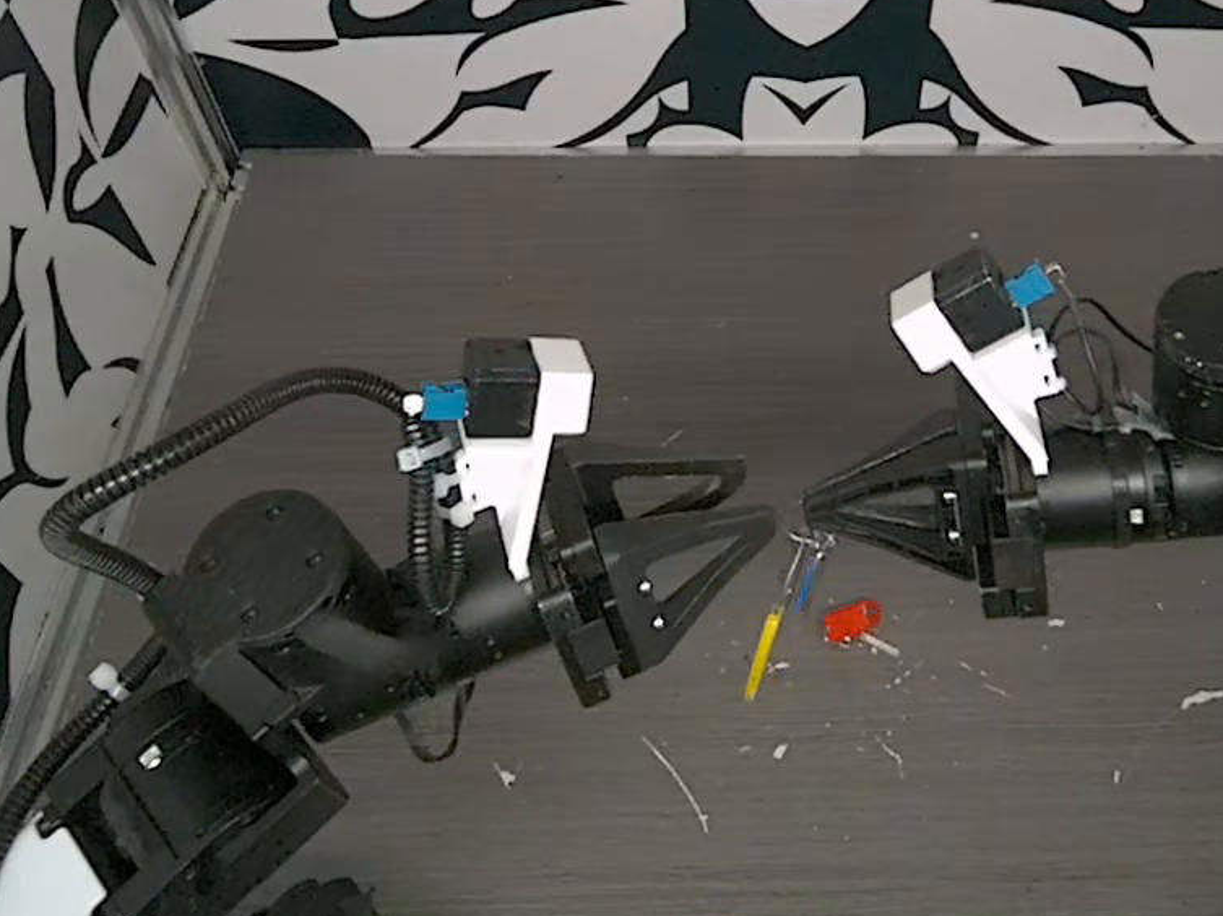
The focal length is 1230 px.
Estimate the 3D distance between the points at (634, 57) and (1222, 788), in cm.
78.5
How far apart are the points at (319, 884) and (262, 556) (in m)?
0.366
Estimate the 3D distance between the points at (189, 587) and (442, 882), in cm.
48.7
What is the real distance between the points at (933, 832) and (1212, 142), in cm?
76.7
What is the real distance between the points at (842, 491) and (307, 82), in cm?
86.8
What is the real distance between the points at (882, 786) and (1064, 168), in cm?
65.3
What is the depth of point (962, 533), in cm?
53.5
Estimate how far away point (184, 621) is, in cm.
42.1
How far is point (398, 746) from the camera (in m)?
0.537
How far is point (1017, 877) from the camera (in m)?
0.815
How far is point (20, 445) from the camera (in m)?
0.950
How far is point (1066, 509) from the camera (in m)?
0.515
